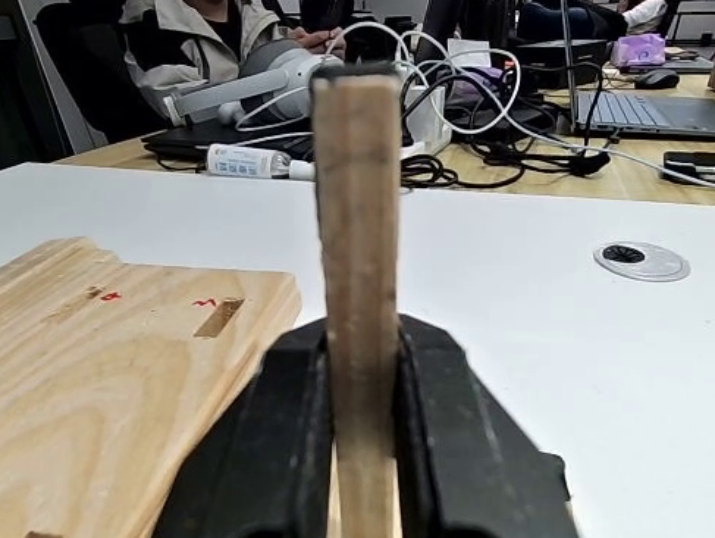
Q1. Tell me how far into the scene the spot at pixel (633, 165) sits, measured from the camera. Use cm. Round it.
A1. ~54 cm

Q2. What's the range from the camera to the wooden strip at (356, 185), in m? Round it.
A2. ~0.07 m

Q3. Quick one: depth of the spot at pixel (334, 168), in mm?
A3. ~69 mm

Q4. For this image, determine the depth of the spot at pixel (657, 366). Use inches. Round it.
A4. ~9 in

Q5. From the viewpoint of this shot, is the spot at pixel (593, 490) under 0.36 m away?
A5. Yes

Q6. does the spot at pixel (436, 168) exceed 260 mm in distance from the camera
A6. Yes

